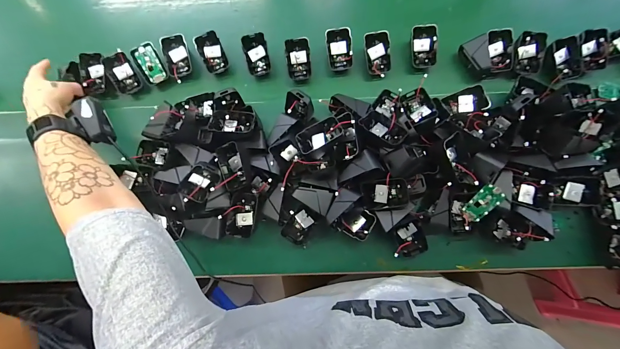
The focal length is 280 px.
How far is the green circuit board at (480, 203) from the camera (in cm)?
42.2
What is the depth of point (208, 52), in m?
0.486
